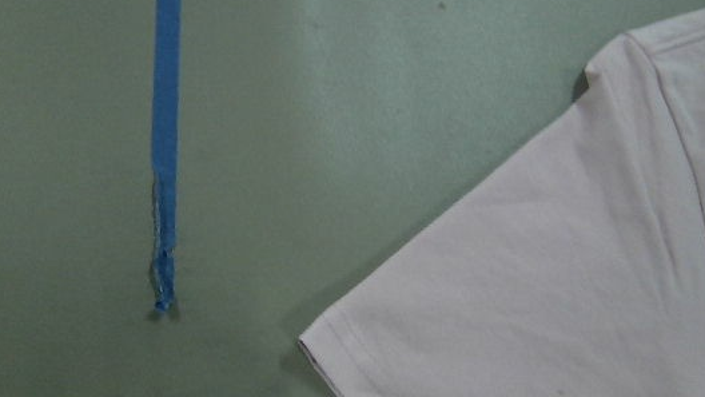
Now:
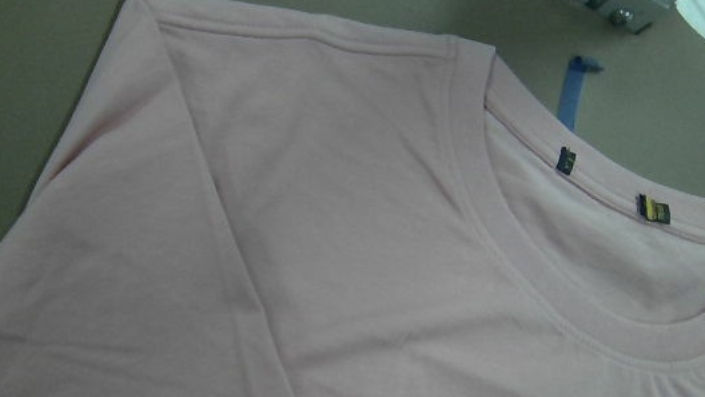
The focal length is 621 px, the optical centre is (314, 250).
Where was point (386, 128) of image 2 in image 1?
out of view
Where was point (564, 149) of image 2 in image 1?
out of view
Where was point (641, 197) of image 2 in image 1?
out of view
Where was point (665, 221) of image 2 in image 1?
out of view
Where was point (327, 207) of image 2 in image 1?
out of view
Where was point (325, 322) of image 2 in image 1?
out of view
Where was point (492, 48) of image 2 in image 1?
out of view
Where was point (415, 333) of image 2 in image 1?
out of view
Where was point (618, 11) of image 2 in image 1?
out of view
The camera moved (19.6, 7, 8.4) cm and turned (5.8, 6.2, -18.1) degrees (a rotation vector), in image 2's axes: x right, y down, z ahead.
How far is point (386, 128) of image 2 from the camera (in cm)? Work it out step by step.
In image 1: out of view, so can't triangulate
Estimated depth ≈ 25.2 cm
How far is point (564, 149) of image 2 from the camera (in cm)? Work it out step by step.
In image 1: out of view, so can't triangulate
Estimated depth ≈ 27.9 cm
